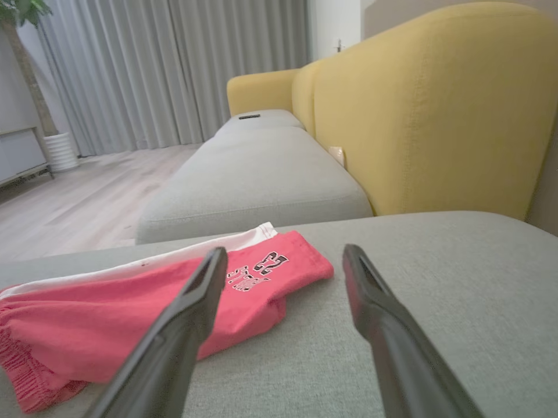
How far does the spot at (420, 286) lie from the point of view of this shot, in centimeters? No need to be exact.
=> 28
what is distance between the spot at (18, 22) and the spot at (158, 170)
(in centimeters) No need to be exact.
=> 192
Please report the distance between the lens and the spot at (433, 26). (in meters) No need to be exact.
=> 0.50
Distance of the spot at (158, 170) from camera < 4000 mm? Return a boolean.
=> true
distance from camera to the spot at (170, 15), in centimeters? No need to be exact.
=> 319
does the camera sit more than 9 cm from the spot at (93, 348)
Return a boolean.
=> true
